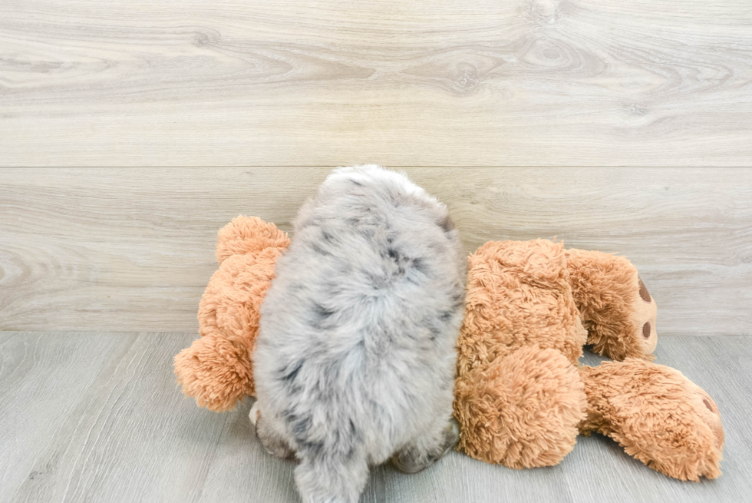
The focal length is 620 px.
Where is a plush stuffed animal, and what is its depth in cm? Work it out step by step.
Location: (501, 355)
Endpoints: (202, 301), (712, 401)
Size in pixels = √((712 − 202)² + (401 − 301)²) = 520 px
True size ≈ 44.0 cm
Depth = focal length × true size ÷ size in pixels = 620 × 44.0 ÷ 520 = 52.5 cm
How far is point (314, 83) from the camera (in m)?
0.589
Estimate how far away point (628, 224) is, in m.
0.630
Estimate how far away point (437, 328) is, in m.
0.449
